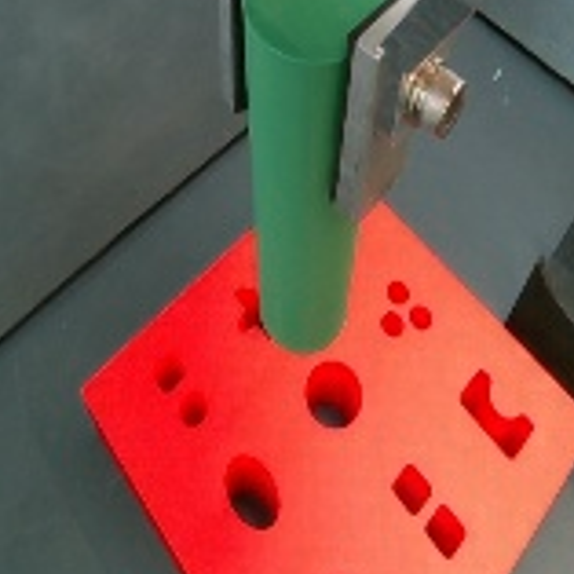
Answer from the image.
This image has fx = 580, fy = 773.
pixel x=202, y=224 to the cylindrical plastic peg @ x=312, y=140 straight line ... 35.4 cm
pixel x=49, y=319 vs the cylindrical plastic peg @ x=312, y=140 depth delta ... 30.2 cm
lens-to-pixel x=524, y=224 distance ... 48.8 cm
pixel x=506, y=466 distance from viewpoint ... 35.0 cm
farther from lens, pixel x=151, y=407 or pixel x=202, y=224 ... pixel x=202, y=224
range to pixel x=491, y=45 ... 58.4 cm
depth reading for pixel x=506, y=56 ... 57.7 cm
